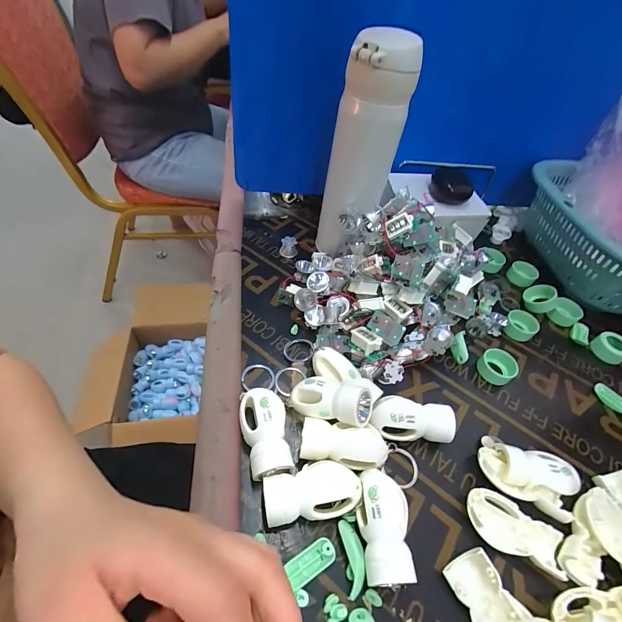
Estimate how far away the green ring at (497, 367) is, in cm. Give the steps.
Edge pixels: (476, 367), (519, 367)
Real size ~ 4.3 cm
Apparent size = 519 - 476 = 43 px
Focal length ~ 330 px
Distance from the camera = focal length * real size / apparent size = 330 * 4.3 / 43 = 33.0 cm
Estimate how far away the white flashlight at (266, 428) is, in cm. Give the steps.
Edge pixels: (257, 387), (272, 474)
Real size ~ 6.7 cm
Apparent size = sqrt((272 - 257)**2 + (474 - 387)**2) = 88 px
Distance from the camera = focal length * real size / apparent size = 330 * 6.7 / 88 = 25.1 cm
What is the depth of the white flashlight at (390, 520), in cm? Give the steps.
Edge pixels: (375, 468), (390, 586)
Real size ~ 8.1 cm
Apparent size = sqrt((390 - 375)**2 + (586 - 468)**2) = 119 px
Distance from the camera = focal length * real size / apparent size = 330 * 8.1 / 119 = 22.5 cm
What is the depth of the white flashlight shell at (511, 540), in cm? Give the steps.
Edge pixels: (467, 511), (566, 573)
Real size ~ 8.3 cm
Apparent size = sqrt((566 - 467)**2 + (573 - 511)**2) = 117 px
Distance from the camera = focal length * real size / apparent size = 330 * 8.3 / 117 = 23.4 cm
